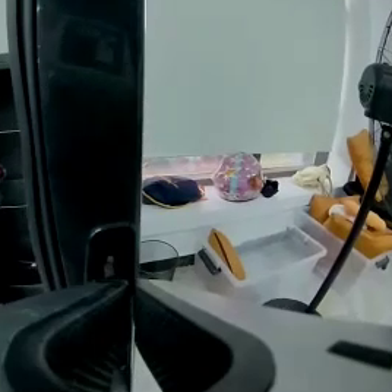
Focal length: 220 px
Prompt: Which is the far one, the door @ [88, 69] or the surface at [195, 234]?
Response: surface at [195, 234]

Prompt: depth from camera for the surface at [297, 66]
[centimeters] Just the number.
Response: 134.2

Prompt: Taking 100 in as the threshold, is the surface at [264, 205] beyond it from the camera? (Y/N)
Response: N

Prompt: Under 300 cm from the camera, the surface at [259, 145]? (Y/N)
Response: Y

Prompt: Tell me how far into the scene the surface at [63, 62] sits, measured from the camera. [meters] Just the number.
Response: 0.068

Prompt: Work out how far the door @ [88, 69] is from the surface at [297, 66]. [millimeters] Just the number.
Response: 1669

